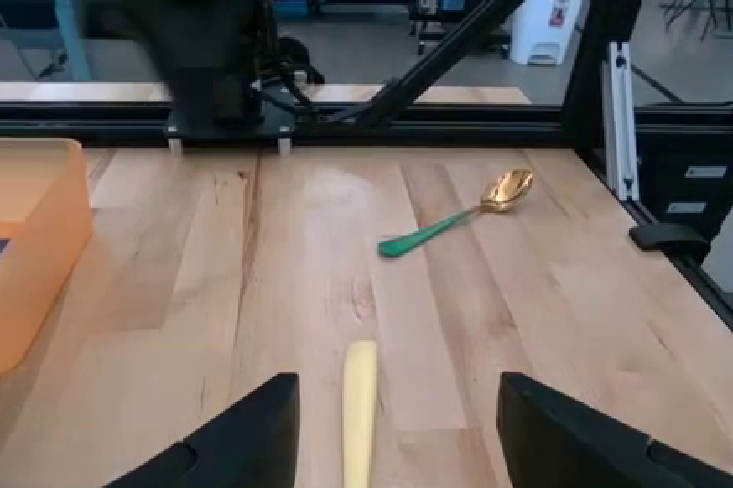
For the fingers to point straight at the knife @ column 356, row 440, how much horizontal and vertical travel is needed?
a. left 0.8 cm and down 10.6 cm
b. left 0.8 cm and up 10.6 cm
a
What's the approach-axis offset to the knife @ column 356, row 440 from the fingertips?
a. 31.2 cm
b. 14.6 cm
b
